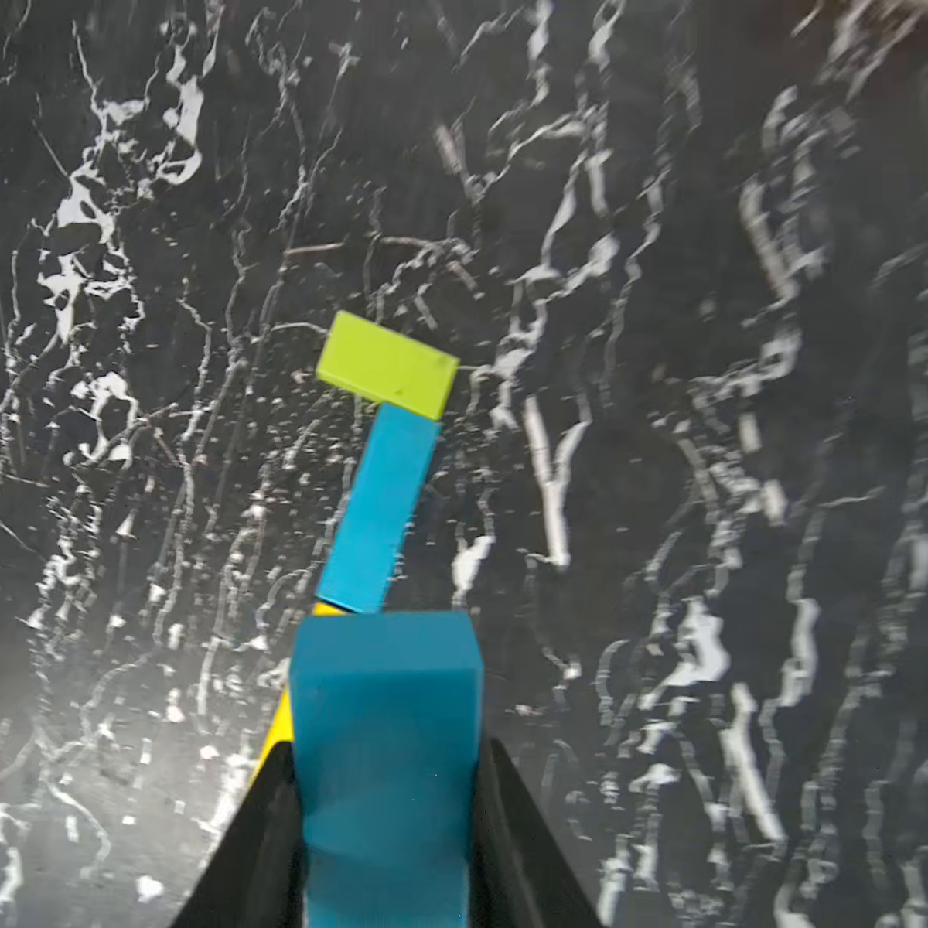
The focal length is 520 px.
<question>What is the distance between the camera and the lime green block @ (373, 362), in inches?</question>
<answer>approx. 9.6 inches</answer>
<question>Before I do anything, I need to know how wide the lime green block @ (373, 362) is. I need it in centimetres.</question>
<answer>approx. 3.1 centimetres</answer>
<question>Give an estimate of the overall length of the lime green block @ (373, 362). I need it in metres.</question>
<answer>approx. 0.061 metres</answer>
